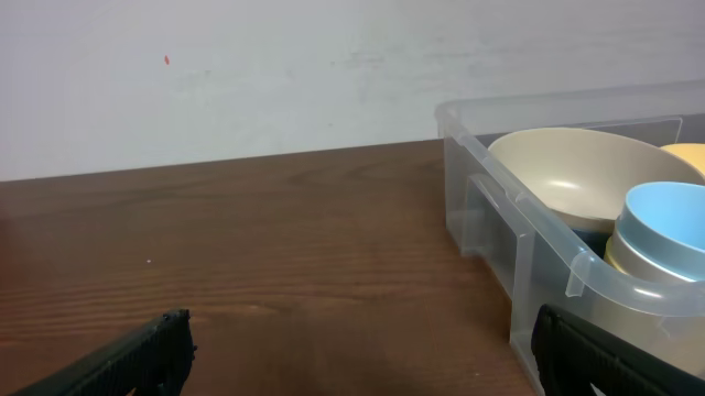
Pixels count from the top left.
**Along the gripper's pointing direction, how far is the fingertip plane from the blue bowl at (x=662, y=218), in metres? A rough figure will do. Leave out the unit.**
0.12

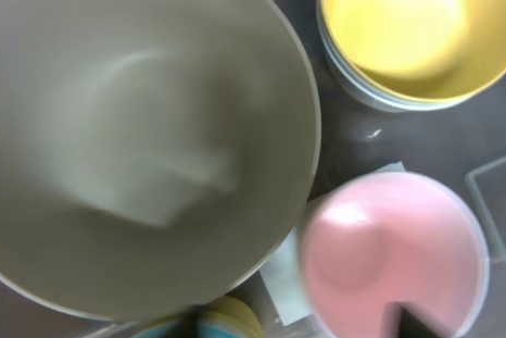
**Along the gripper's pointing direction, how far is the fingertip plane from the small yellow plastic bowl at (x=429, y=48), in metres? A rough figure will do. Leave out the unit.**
0.19

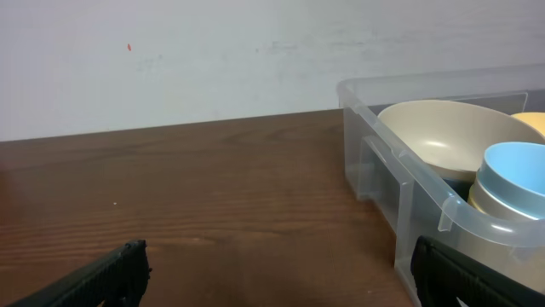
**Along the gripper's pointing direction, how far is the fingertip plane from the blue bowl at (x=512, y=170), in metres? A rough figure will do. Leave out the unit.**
0.12

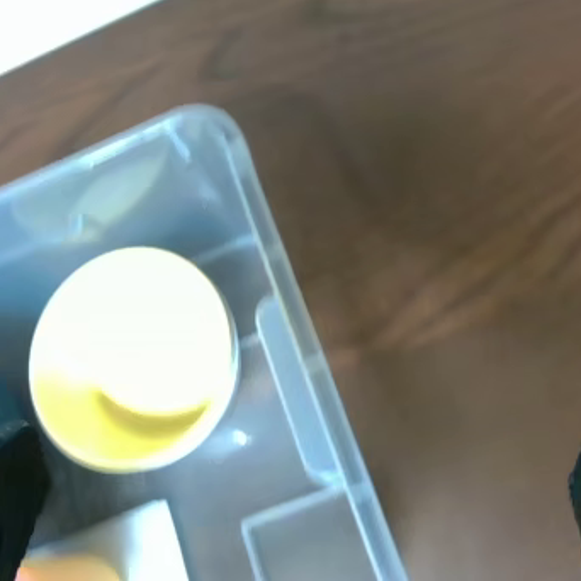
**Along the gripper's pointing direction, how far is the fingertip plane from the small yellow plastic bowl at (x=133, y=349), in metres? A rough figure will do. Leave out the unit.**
0.22

